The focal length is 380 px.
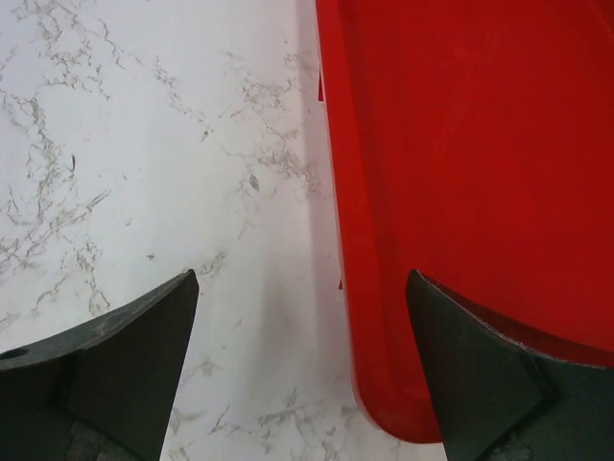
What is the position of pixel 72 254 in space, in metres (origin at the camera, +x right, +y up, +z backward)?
(-0.142, -0.014, -0.226)

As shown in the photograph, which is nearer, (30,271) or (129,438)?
(129,438)

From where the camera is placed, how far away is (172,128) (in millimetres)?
273

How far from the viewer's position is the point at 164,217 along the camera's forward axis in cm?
24.0

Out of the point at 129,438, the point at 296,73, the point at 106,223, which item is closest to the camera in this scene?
the point at 129,438

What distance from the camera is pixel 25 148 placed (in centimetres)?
26.0

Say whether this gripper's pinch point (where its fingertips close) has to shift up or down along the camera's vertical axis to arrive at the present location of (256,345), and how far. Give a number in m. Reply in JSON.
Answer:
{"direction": "down", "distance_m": 0.042}

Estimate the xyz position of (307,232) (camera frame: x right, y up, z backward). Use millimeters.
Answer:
(1, -1, -238)

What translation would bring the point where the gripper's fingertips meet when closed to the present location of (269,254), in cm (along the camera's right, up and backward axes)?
(-2.0, 0.7, -8.2)

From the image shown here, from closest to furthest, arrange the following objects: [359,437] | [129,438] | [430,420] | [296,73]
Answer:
[129,438] < [430,420] < [359,437] < [296,73]

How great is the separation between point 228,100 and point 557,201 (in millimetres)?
246

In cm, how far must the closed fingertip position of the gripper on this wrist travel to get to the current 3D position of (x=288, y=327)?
7.1

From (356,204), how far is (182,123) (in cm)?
17.5

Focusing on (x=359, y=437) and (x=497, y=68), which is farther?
(x=497, y=68)

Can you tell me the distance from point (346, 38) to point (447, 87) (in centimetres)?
9.4

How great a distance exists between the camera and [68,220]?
237mm

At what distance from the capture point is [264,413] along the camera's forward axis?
19.1 centimetres

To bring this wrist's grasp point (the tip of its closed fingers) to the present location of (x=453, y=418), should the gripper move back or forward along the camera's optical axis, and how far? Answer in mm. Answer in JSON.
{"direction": "back", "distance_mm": 44}

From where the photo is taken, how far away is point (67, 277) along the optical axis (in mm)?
220

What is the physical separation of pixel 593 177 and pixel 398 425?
24.1 centimetres

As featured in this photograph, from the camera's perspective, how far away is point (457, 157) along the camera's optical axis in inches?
10.38

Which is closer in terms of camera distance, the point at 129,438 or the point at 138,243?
the point at 129,438

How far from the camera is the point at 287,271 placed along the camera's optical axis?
227 millimetres

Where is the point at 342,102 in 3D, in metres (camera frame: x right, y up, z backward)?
(0.019, 0.064, -0.186)

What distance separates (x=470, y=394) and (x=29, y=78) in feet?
1.187

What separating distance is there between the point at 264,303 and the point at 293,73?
19.0 cm

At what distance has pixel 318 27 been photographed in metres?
0.213
